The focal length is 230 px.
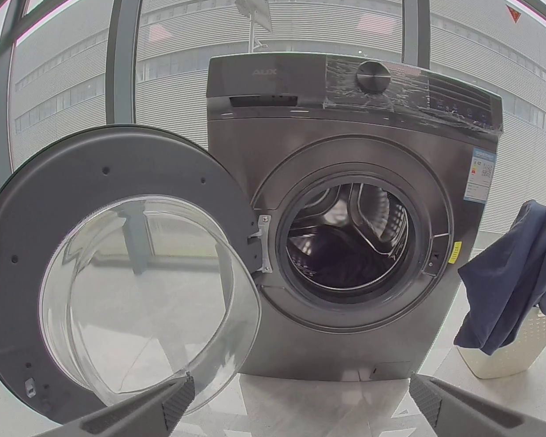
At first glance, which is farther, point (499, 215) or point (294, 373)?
point (499, 215)

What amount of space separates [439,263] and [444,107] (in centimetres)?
33.1

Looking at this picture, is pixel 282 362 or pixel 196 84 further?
pixel 196 84

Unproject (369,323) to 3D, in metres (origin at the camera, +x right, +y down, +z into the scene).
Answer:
(0.243, 0.259, 0.501)

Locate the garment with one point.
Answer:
(513, 279)

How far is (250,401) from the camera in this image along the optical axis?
0.531 metres

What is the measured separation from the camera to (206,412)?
494 millimetres

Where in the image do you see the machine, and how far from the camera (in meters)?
[369,146], 0.395 meters

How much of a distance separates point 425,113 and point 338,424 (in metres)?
0.765

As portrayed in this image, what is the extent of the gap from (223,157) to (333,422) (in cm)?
71.2

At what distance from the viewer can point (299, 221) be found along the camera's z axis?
0.727 m

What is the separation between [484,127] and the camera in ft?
1.075

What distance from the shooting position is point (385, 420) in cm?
43.1

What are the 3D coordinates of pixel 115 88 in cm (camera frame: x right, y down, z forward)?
(-81.9, -70.6, 102.1)

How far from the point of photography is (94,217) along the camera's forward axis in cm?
21.6

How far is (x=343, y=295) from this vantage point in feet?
1.777

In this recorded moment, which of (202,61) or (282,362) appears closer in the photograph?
(282,362)

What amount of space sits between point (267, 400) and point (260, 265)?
1.443ft

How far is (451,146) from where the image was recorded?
1.181 ft
